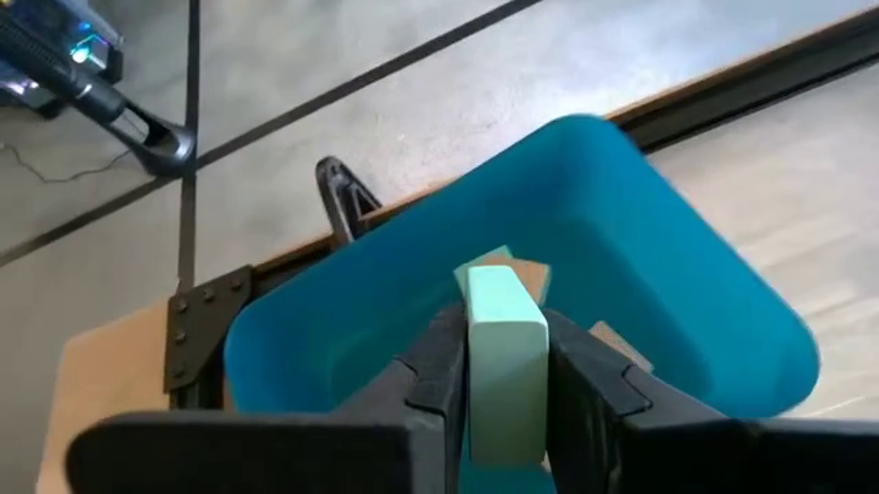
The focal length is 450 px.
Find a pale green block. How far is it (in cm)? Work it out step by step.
Pixel: (508, 335)
Edge pixels: (469, 367), (547, 365)
Apparent span = √((547 - 469)² + (367 - 365)²) = 78 px
True span ≈ 1.4 cm
Depth = focal length · true span / apparent span = 450 · 1.4 / 78 = 8.1 cm
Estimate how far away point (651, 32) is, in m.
1.30
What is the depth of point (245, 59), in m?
1.90
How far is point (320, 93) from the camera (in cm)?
164.3
